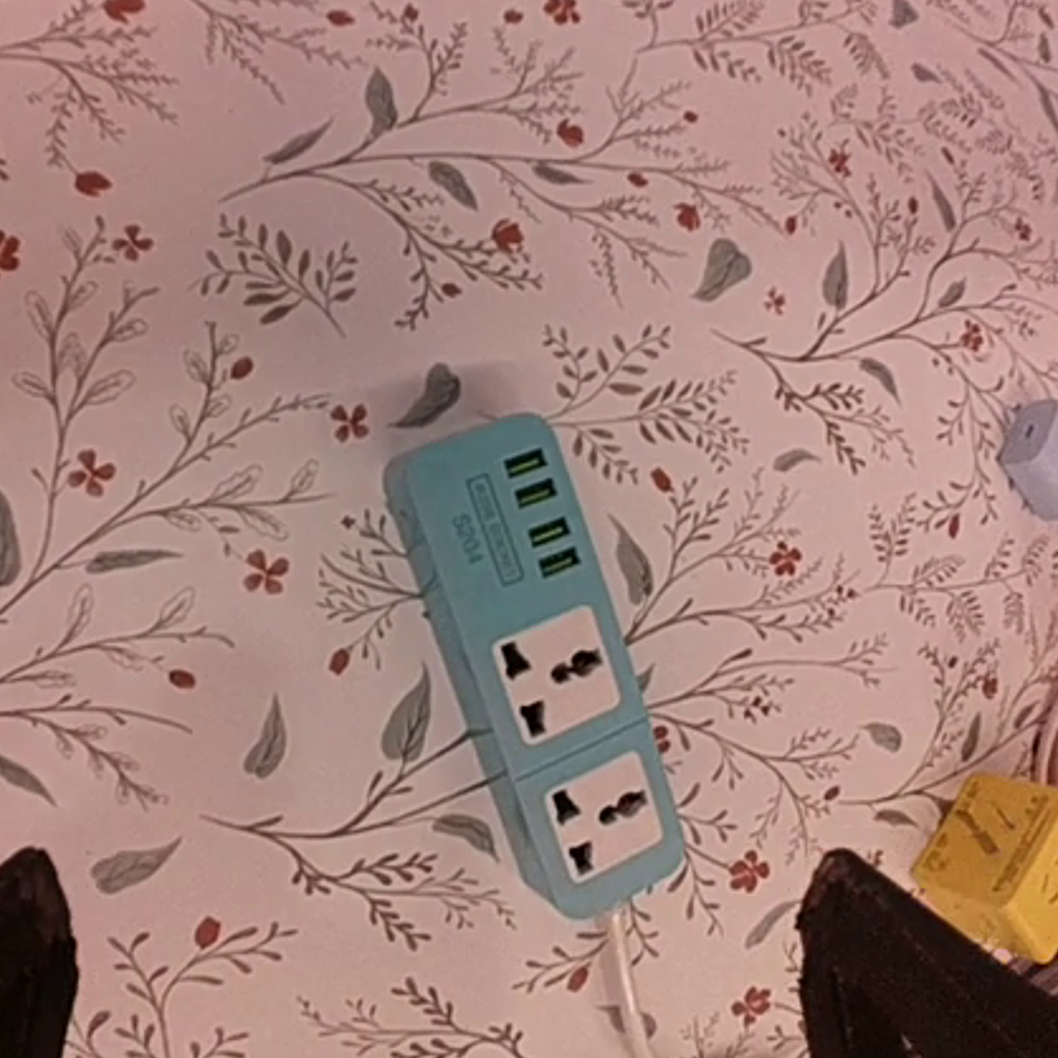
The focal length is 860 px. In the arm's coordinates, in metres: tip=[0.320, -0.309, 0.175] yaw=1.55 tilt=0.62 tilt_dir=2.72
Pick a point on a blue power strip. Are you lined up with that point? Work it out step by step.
Blue power strip: at (482, 502)
Spot straight below the gripper: (287, 708)
Error right in the picture ~ 0.053 m
Error up in the picture ~ 0.064 m
Picture right, in the arm's axes = (cos(yaw), sin(yaw)) = (cos(1.55), sin(1.55)) = (0.021, 1.000)
Picture up, in the arm's axes = (-sin(yaw), cos(yaw)) = (-1.000, 0.021)
Move = error right * picture right + error up * picture up = 0.053 * (0.021, 1.000) + 0.064 * (-1.000, 0.021) = (-0.063, 0.054) m
Target = tip + move = (0.320, -0.309) + (-0.063, 0.054) = (0.257, -0.255) m
Distance to move = sqrt((-0.063)**2 + 0.054**2) = 0.083 m
Lined up (within 0.02 m)? 0.083 >= 0.02, so no
